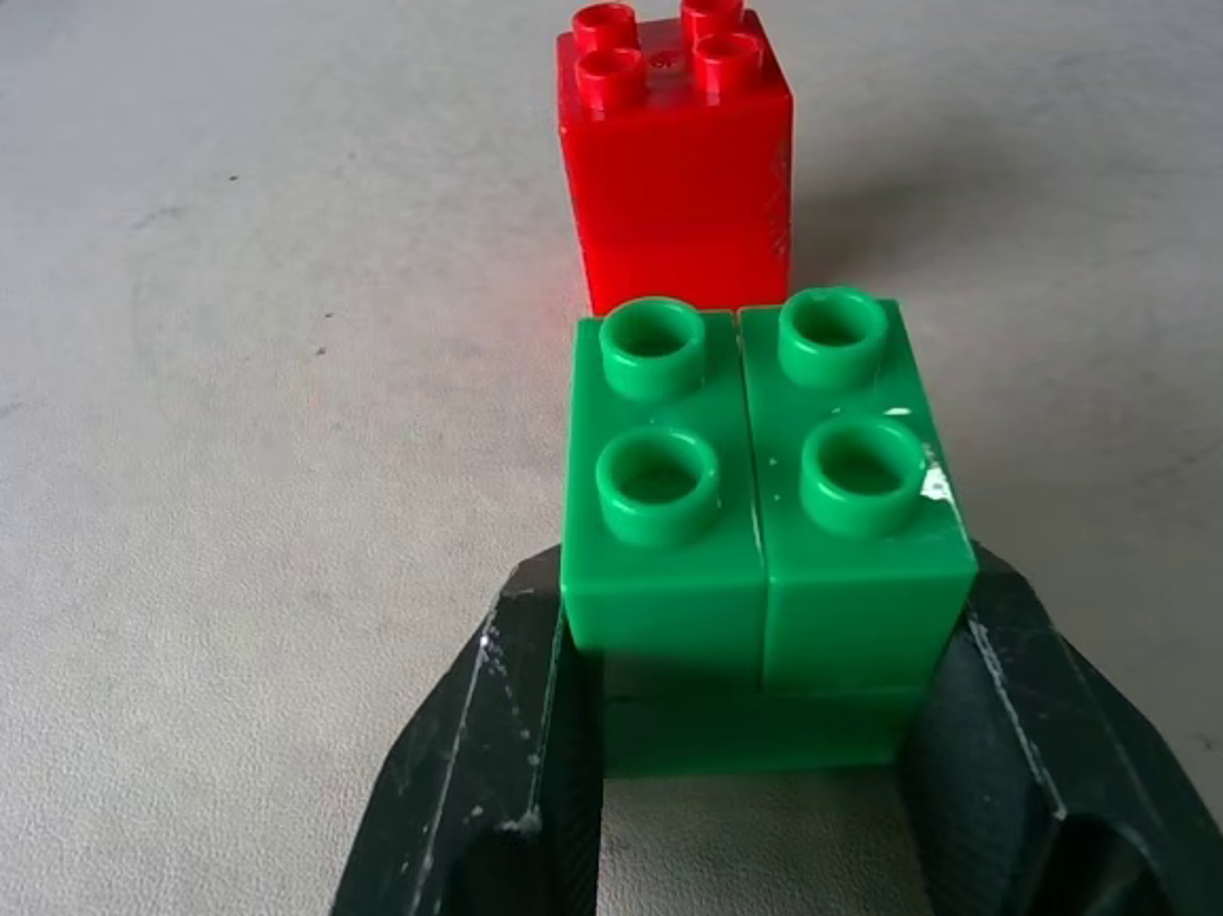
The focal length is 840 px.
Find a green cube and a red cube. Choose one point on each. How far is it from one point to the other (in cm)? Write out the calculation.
Green cube: pixel (756, 496), depth ≈ 7.2 cm
Red cube: pixel (680, 147), depth ≈ 11.3 cm
Offset in the image plane ≈ 4.9 cm
Depth offset = 11.3 - 7.2 = 4.1 cm
Straight-line distance = sqrt(offset in the image plane^2 + depth offset^2) = sqrt(4.9^2 + 4.1^2) = 6.4 cm
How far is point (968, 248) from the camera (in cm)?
14.6
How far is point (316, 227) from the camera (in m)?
0.169
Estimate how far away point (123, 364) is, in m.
0.147
